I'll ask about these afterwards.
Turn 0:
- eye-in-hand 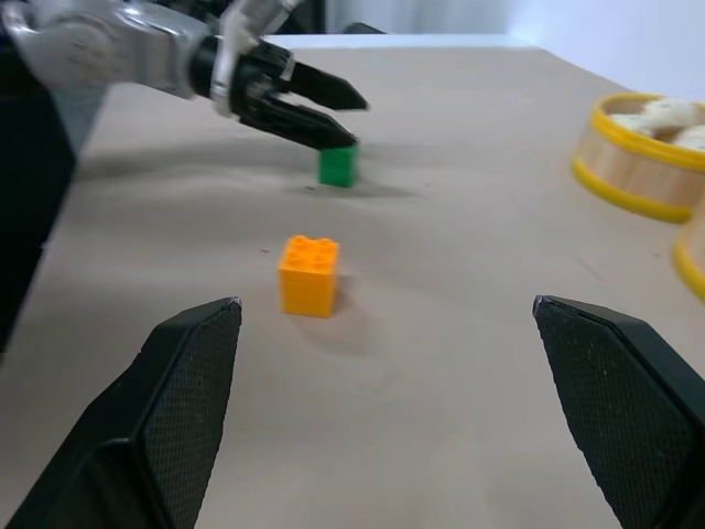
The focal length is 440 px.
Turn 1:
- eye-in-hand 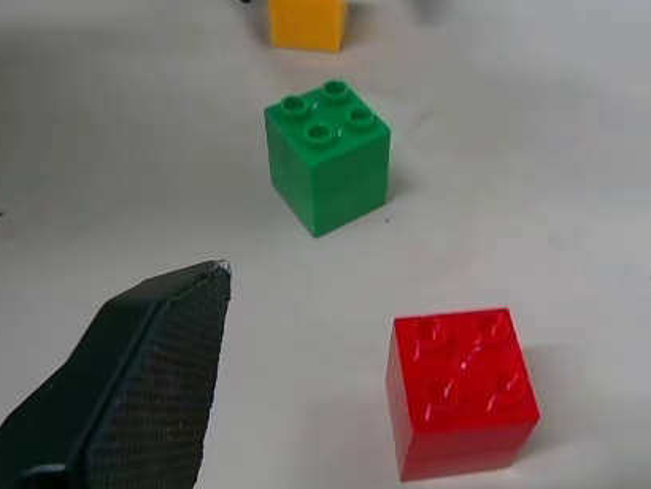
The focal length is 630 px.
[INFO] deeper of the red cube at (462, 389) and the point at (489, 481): the point at (489, 481)
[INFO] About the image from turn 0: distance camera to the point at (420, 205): 15 inches
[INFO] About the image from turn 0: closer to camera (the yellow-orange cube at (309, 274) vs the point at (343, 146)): the yellow-orange cube at (309, 274)
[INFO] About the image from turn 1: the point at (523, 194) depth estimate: 9 inches
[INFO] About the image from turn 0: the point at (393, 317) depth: 10 inches
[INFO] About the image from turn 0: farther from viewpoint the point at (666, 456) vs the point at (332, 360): the point at (332, 360)
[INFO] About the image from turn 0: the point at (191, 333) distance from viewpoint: 3 inches
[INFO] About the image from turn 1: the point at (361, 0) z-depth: 11 inches
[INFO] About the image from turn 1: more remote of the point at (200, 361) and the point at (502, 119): the point at (502, 119)
